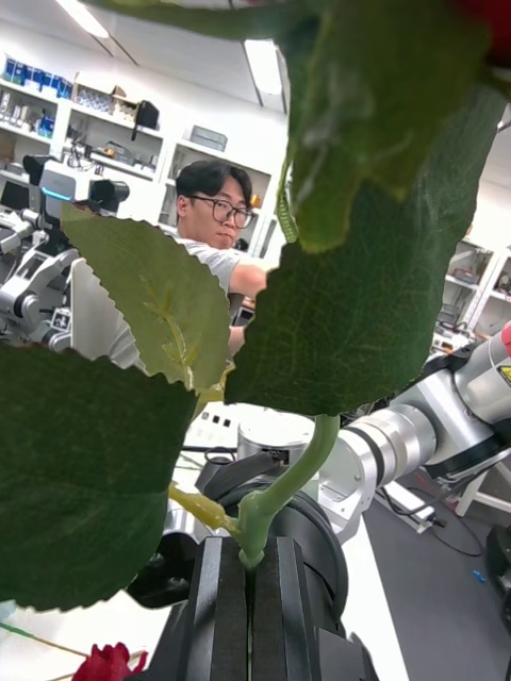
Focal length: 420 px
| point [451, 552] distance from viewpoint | 7.1 feet |
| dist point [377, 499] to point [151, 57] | 18.3 feet |
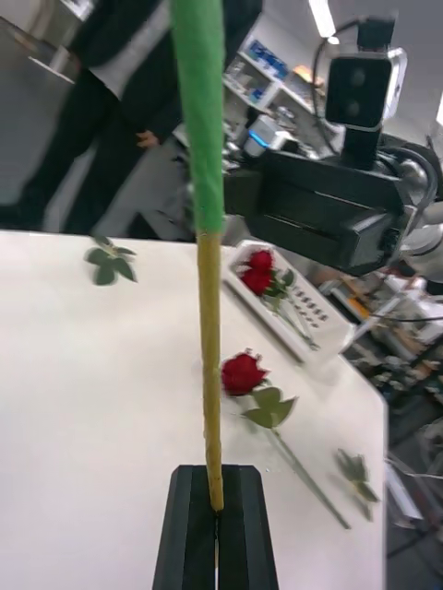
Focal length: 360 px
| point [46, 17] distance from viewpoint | 14.2 feet |
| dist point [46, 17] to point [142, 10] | 13.9 feet |
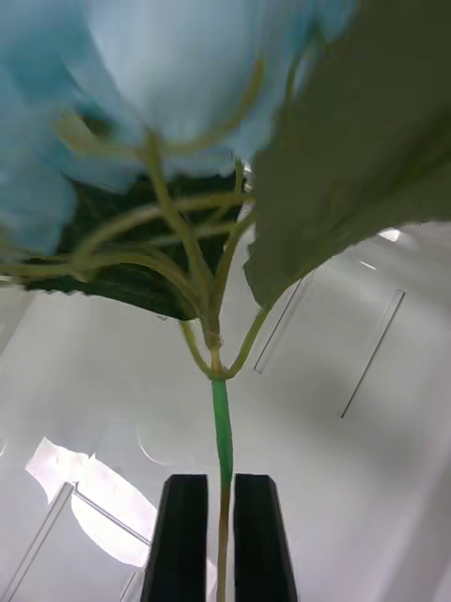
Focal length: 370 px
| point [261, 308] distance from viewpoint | 0.7 feet |
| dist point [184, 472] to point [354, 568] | 0.3 feet |
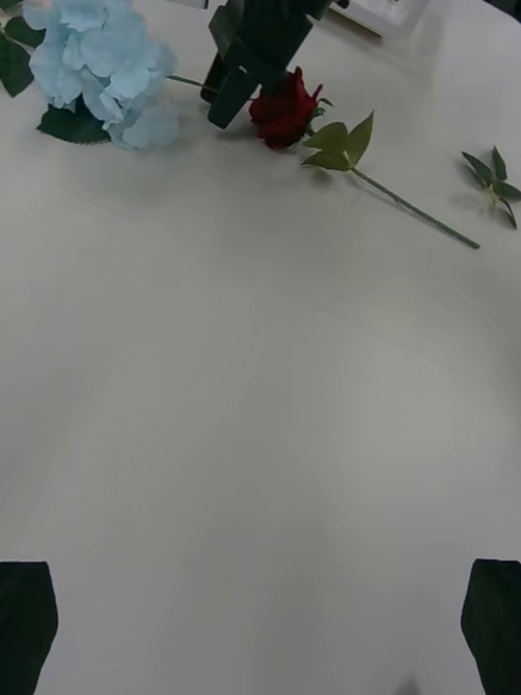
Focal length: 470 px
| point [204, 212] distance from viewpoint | 1.5 feet |
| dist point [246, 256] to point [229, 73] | 0.6 feet |
